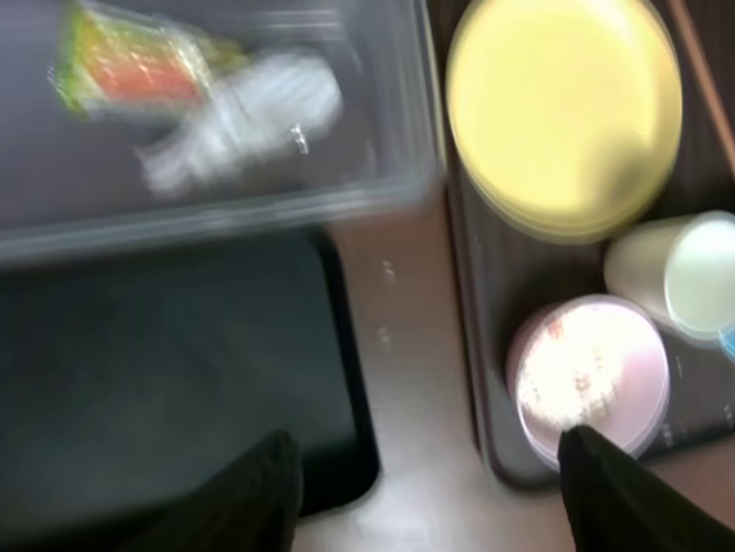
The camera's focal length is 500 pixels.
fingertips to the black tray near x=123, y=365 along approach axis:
18.5 cm
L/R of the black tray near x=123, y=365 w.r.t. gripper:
left
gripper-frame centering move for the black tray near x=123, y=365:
left 19.1 cm, then down 11.6 cm
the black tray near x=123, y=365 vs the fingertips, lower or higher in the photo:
higher
